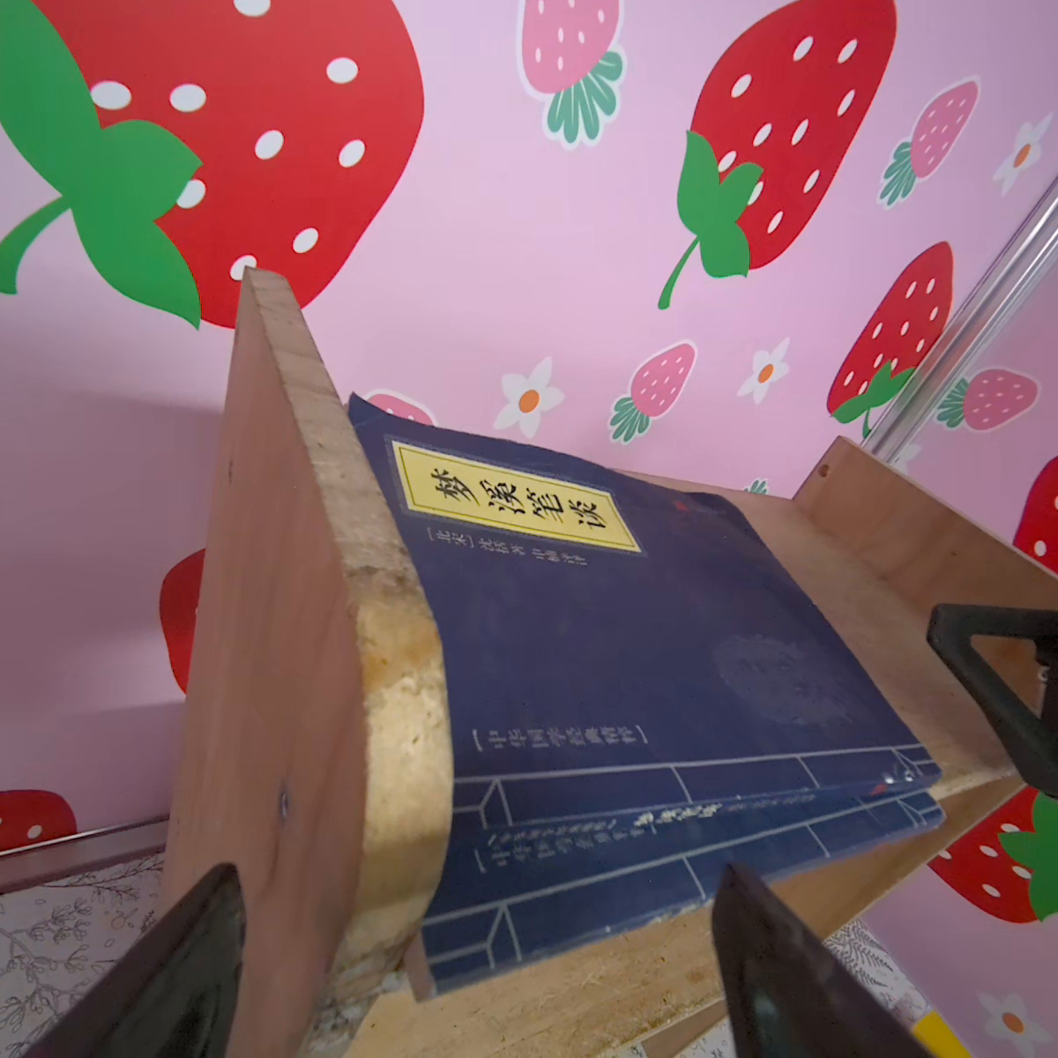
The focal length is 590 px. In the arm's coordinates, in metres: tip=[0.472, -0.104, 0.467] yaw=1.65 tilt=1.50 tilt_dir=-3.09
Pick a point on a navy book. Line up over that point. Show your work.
Navy book: pixel (657, 681)
Going straight down, the gripper lands at: (452, 945)
Offset right in the picture ≈ 0.055 m
Offset up in the picture ≈ 0.069 m
Picture right, in the arm's axes = (cos(yaw), sin(yaw)) = (cos(1.65), sin(1.65)) = (-0.079, 0.997)
Picture up, in the arm's axes = (-sin(yaw), cos(yaw)) = (-0.997, -0.079)
Move = offset right × picture right + offset up × picture up = 0.055 × (-0.079, 0.997) + 0.069 × (-0.997, -0.079) = (-0.073, 0.049) m
Target = tip + move = (0.472, -0.104) + (-0.073, 0.049) = (0.399, -0.055) m
Distance to move = √((-0.073)² + 0.049²) = 0.088 m
Already lined up (within 0.02 m)? 0.088 ≥ 0.02, so no
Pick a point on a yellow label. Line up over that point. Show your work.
Yellow label: pixel (450, 487)
Going straight down, the gripper lands at: (452, 945)
Offset right in the picture ≈ -0.011 m
Offset up in the picture ≈ 0.115 m
Picture right, in the arm's axes = (cos(yaw), sin(yaw)) = (cos(1.65), sin(1.65)) = (-0.079, 0.997)
Picture up, in the arm's axes = (-sin(yaw), cos(yaw)) = (-0.997, -0.079)
Move = offset right × picture right + offset up × picture up = -0.011 × (-0.079, 0.997) + 0.115 × (-0.997, -0.079) = (-0.114, -0.020) m
Target = tip + move = (0.472, -0.104) + (-0.114, -0.020) = (0.358, -0.124) m
Distance to move = √((-0.114)² + (-0.020)²) = 0.116 m
Already lined up (within 0.02 m)? 0.116 ≥ 0.02, so no
